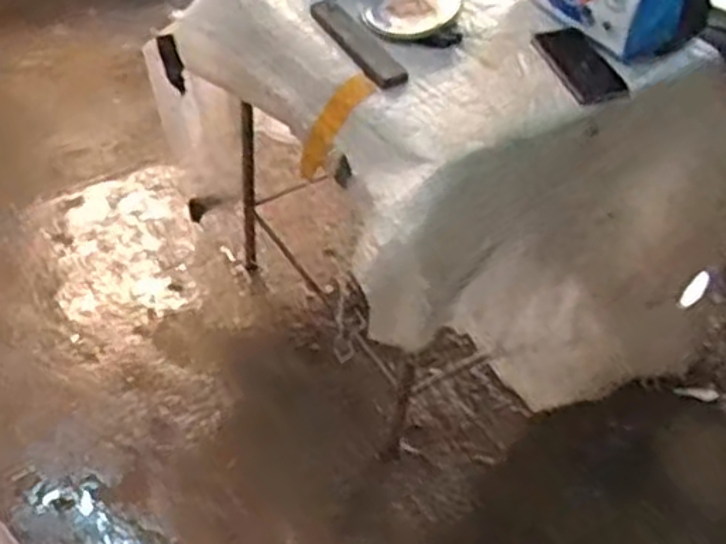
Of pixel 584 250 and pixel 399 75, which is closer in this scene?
pixel 399 75

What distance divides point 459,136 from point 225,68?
554 mm

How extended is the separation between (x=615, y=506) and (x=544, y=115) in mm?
886

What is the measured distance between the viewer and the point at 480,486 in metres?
1.846

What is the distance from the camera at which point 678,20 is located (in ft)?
4.666

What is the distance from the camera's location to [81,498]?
1.691 m

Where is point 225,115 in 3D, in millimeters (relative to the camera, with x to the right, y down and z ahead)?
(-275, -312, 1798)

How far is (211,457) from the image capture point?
1.795m

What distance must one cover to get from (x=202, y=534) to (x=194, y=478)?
0.401 feet

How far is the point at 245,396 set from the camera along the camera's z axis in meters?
1.895

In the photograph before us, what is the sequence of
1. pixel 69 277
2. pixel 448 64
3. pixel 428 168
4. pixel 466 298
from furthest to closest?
pixel 69 277, pixel 466 298, pixel 448 64, pixel 428 168

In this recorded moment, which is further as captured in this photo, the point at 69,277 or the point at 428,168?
the point at 69,277

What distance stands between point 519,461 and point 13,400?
1.041m

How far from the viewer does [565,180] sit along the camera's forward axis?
1.501 metres

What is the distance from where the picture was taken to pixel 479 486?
1.845 meters

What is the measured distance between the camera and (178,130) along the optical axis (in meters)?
1.854

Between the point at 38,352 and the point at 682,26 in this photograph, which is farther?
the point at 38,352

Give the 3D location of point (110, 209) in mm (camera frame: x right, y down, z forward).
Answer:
(-643, -159, 2261)

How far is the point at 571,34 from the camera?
4.823 feet

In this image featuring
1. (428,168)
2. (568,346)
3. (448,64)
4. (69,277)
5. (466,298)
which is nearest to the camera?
(428,168)

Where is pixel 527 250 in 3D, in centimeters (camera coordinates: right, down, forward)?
(27.1, -3.5, 161.5)

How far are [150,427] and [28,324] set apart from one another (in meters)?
0.397

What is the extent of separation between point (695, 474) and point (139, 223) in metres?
1.339
